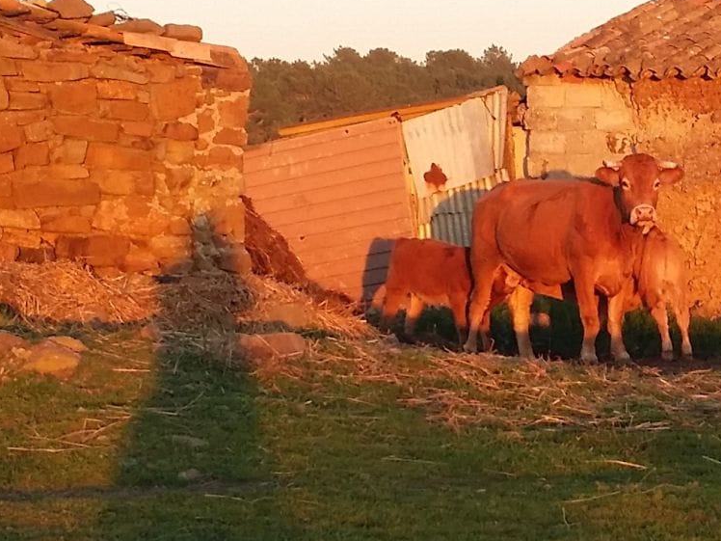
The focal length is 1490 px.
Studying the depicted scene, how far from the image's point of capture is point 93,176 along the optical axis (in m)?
13.9

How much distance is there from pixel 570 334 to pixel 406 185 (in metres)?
3.69

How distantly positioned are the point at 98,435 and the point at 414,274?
7.55m

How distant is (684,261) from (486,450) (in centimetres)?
752

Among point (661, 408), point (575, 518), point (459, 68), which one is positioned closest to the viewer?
point (575, 518)

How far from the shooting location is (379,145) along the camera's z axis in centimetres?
1898

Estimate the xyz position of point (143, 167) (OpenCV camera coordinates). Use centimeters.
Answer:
(-206, -98, 1412)

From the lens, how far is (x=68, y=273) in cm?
1314

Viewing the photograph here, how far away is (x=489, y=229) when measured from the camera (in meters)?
15.0

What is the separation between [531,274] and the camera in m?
14.8

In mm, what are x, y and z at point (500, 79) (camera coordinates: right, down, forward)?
(4046, -5504, 42878)

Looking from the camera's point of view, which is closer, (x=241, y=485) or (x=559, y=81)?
(x=241, y=485)

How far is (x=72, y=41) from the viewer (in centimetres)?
1379

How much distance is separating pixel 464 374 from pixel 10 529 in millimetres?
4867

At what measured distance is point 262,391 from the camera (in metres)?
10.2

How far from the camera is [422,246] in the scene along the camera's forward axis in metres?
16.1

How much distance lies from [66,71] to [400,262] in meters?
4.25

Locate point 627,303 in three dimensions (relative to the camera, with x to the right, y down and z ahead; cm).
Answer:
(264, 32, 1466)

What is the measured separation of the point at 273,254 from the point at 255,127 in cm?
1901

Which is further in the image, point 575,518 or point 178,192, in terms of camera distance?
point 178,192

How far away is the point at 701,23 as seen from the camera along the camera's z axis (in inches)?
656

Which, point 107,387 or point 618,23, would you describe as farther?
point 618,23

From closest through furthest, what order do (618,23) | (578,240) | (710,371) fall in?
(710,371) < (578,240) < (618,23)
